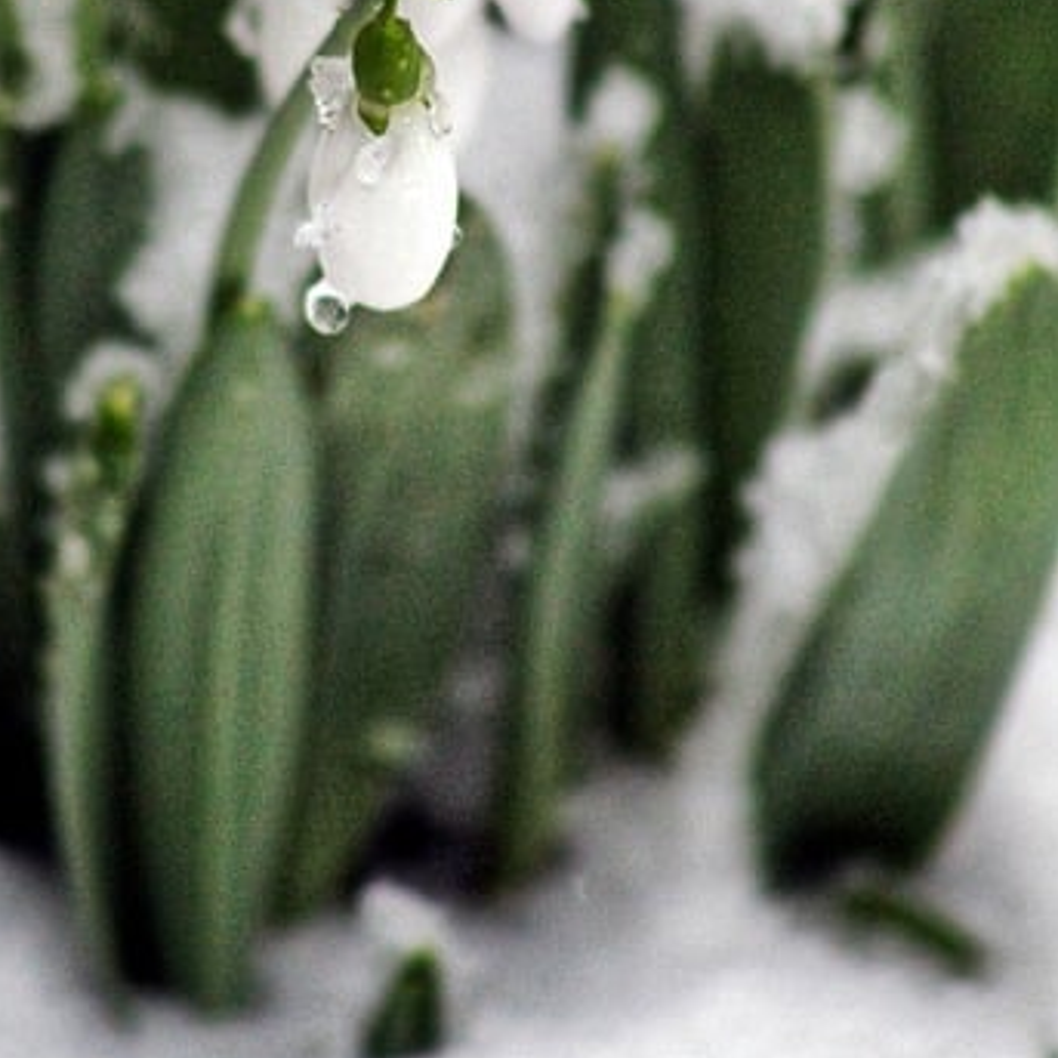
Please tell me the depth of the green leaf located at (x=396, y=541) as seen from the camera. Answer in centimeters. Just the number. 38.9
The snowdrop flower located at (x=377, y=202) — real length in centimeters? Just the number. 2.0
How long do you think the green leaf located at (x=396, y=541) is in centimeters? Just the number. 7.5
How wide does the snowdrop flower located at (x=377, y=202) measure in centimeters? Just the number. 1.2
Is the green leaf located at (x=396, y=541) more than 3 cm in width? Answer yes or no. no
